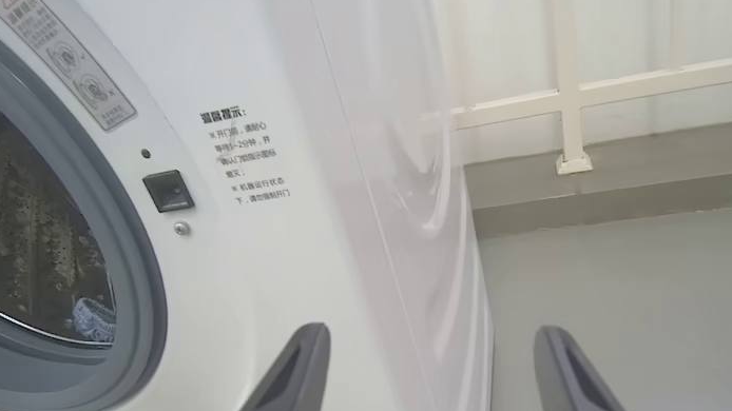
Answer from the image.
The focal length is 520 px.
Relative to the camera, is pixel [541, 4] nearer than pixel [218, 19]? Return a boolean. False
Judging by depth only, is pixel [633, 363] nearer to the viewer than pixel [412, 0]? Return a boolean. False
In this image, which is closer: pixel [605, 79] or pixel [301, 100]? Pixel [301, 100]
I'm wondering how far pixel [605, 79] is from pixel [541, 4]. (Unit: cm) Approx. 20.9 centimetres
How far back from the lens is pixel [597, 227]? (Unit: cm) Approx. 104.4 centimetres
